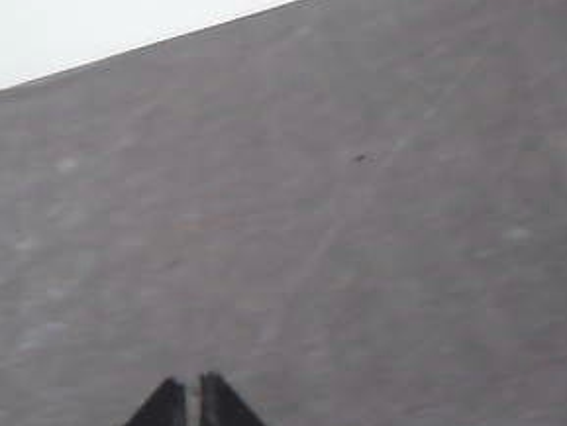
**Is it the spot at (36, 417) or the spot at (103, 57) that's closer to the camera?**
The closer one is the spot at (36, 417).

**Estimate how far from the lens the spot at (48, 421) is.**
13.5 inches or so.

**Could you figure out which of the spot at (220, 305) and the spot at (344, 401) is farther away?**
the spot at (220, 305)

**Estimate how far the spot at (36, 417) lies from the spot at (267, 381) in the physical scene.**
~3.7 inches

**Report the depth value at the spot at (2, 28).**
27.6 inches.

